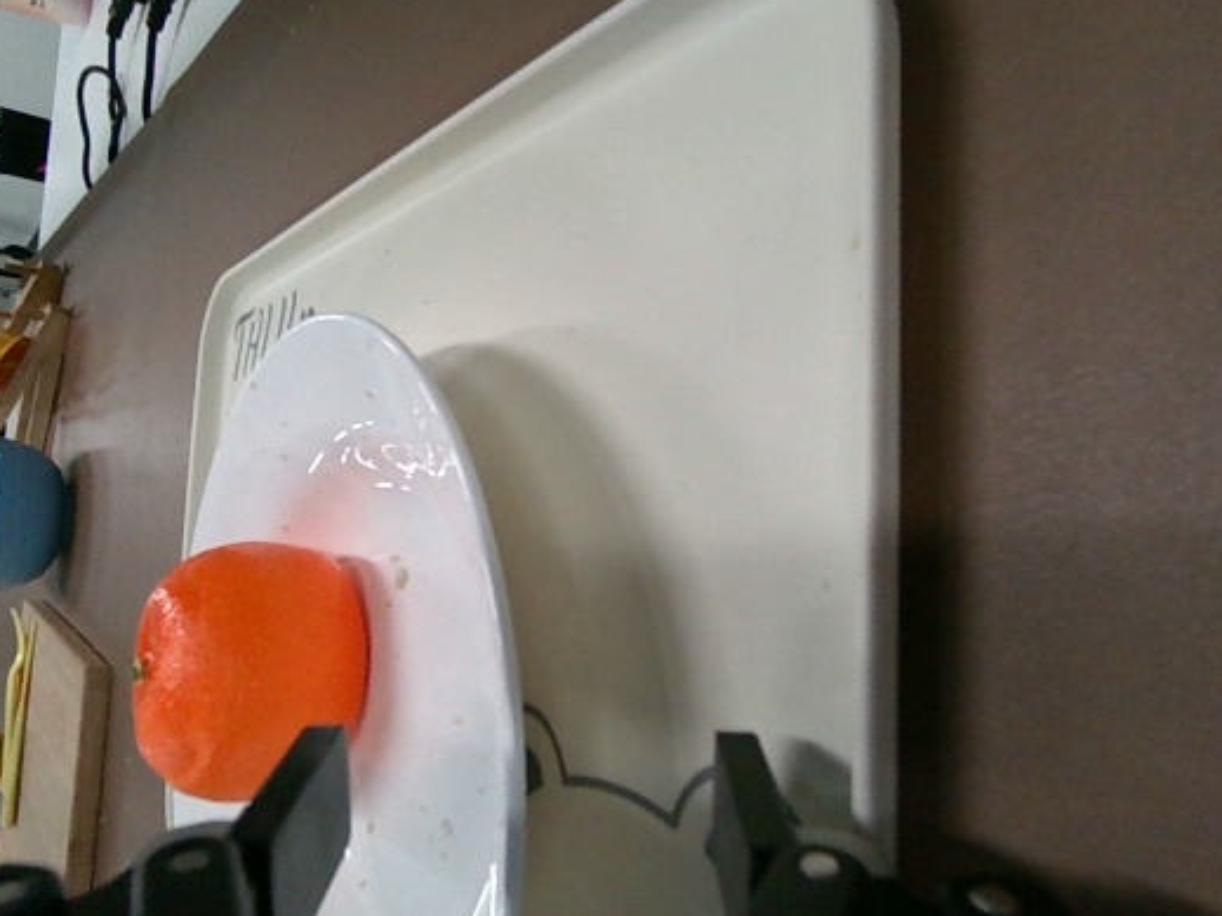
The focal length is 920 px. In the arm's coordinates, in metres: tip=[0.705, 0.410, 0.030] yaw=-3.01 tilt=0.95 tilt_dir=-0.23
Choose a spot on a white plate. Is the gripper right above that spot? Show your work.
White plate: at (340, 460)
Going straight down, the gripper lands at: (534, 773)
Gap right in the picture ≈ -0.110 m
Gap up in the picture ≈ 0.072 m
Picture right, in the arm's axes = (cos(yaw), sin(yaw)) = (cos(-3.01), sin(-3.01)) = (-0.991, -0.131)
Picture up, in the arm's axes = (-sin(yaw), cos(yaw)) = (0.131, -0.991)
Move = gap right × picture right + gap up × picture up = -0.110 × (-0.991, -0.131) + 0.072 × (0.131, -0.991) = (0.118, -0.057) m
New position = tip + move = (0.705, 0.410) + (0.118, -0.057) = (0.823, 0.353) m
Distance to move = √(0.118² + (-0.057)²) = 0.131 m
Lined up (within 0.02 m)? 0.131 ≥ 0.02, so no
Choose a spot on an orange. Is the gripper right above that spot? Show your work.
Orange: at (250, 655)
Going straight down, the gripper lands at: (534, 773)
Gap right in the picture ≈ -0.102 m
Gap up in the picture ≈ 0.017 m
Picture right, in the arm's axes = (cos(yaw), sin(yaw)) = (cos(-3.01), sin(-3.01)) = (-0.991, -0.131)
Picture up, in the arm's axes = (-sin(yaw), cos(yaw)) = (0.131, -0.991)
Move = gap right × picture right + gap up × picture up = -0.102 × (-0.991, -0.131) + 0.017 × (0.131, -0.991) = (0.103, -0.003) m
New position = tip + move = (0.705, 0.410) + (0.103, -0.003) = (0.808, 0.407) m
Distance to move = √(0.103² + (-0.003)²) = 0.103 m
Lined up (within 0.02 m)? 0.103 ≥ 0.02, so no
